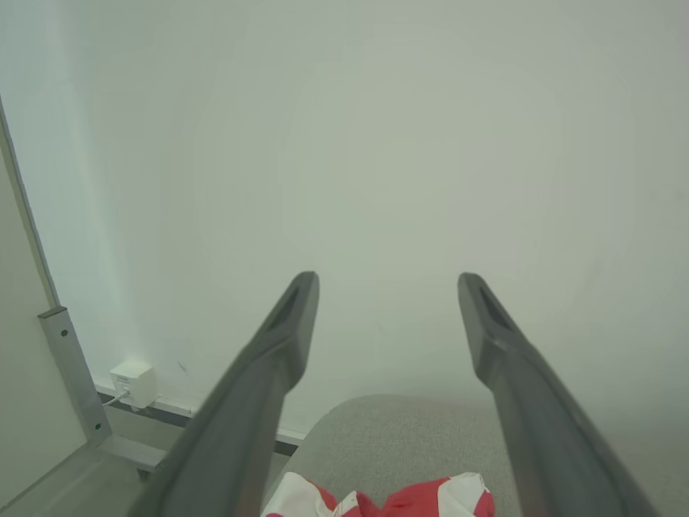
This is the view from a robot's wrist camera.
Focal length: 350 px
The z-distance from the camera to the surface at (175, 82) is 62.6 cm.
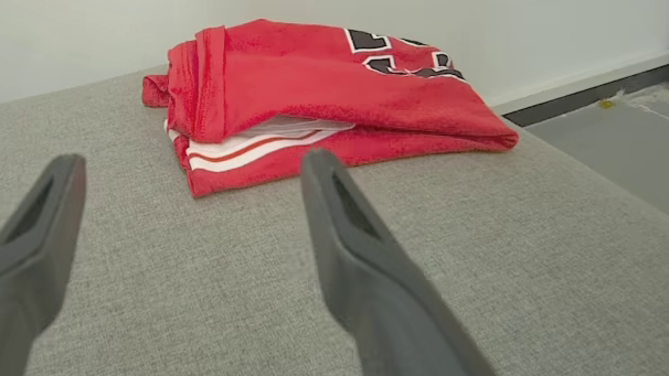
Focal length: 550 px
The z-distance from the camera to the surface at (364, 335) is 8.4 cm.
